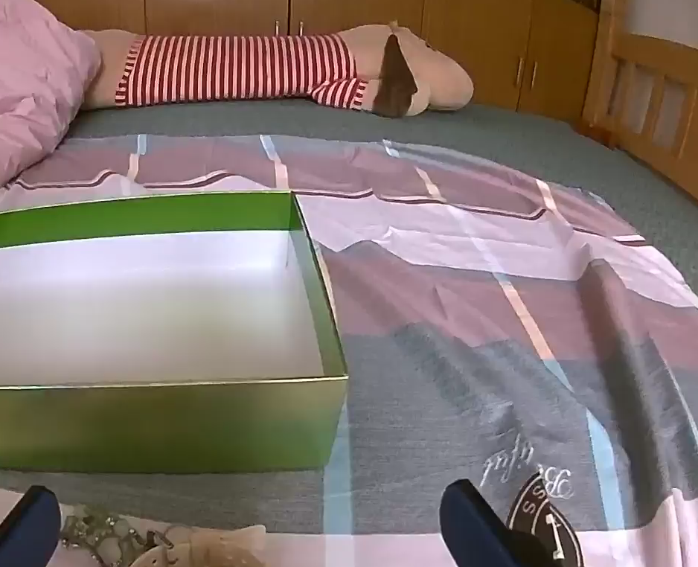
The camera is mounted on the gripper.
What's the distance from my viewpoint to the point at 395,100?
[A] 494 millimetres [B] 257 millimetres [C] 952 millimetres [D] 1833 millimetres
[C]
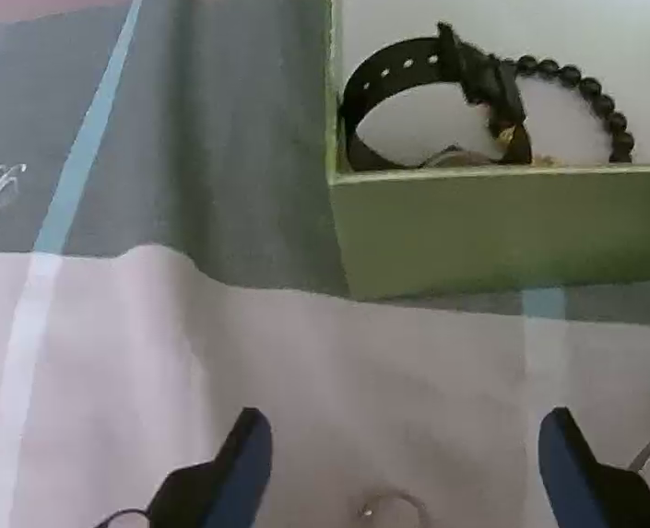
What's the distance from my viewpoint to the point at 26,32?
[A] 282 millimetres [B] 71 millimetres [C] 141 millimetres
[A]
